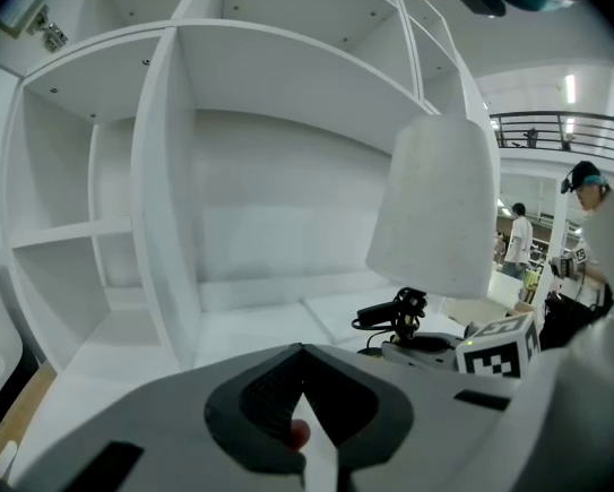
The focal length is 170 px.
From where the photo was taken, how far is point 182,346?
20.1 cm

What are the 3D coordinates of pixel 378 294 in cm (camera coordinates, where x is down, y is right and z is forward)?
(16.8, 25.0, 55.8)

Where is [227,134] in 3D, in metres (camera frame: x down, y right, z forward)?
(-0.271, -0.186, 0.349)

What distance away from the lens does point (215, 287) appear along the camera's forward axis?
0.394 m

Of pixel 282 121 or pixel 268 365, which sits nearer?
pixel 268 365

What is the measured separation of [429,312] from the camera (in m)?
0.458

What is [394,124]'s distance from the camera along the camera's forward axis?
34.3 centimetres

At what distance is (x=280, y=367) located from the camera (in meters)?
0.073

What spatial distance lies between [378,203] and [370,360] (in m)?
0.578

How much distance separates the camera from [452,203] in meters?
0.124

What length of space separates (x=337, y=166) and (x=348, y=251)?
0.887ft

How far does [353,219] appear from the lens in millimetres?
542

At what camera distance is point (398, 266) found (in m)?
0.156

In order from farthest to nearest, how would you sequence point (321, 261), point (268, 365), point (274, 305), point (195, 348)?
point (321, 261) → point (274, 305) → point (195, 348) → point (268, 365)

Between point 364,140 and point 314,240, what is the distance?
0.341m

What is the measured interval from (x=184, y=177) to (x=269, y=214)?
0.711ft

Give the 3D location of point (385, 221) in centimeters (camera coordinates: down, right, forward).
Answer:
(-2.8, 8.4, 17.6)

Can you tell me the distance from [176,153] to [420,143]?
330 millimetres

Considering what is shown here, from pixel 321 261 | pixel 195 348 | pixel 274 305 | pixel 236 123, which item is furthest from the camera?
pixel 321 261

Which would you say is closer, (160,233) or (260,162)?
(160,233)

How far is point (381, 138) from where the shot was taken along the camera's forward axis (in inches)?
16.87

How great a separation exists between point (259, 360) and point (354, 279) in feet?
1.752

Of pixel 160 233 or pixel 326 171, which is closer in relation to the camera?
pixel 160 233
